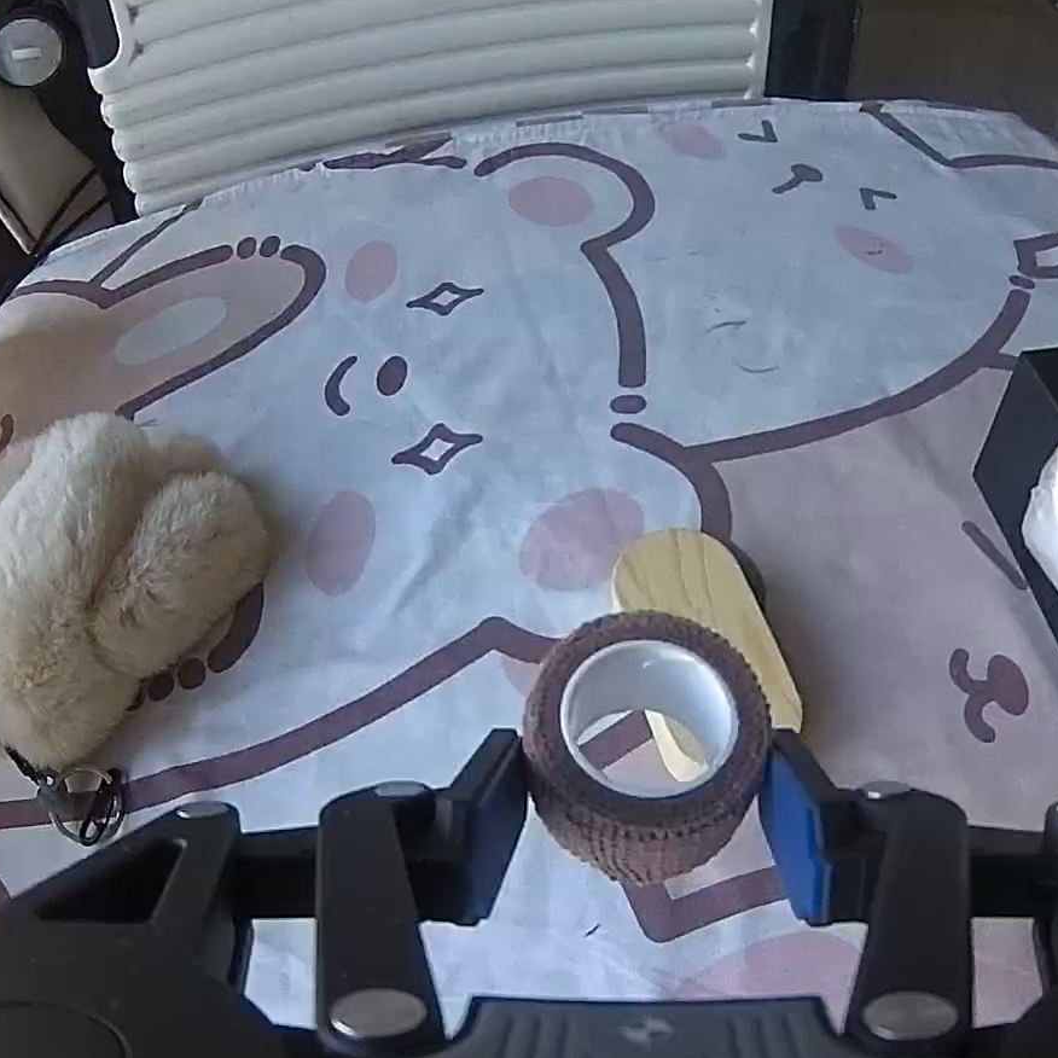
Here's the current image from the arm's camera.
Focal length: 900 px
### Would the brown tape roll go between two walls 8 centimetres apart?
Yes

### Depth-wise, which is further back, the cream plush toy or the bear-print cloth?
The bear-print cloth

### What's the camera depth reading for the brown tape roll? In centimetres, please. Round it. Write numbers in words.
Fifteen centimetres

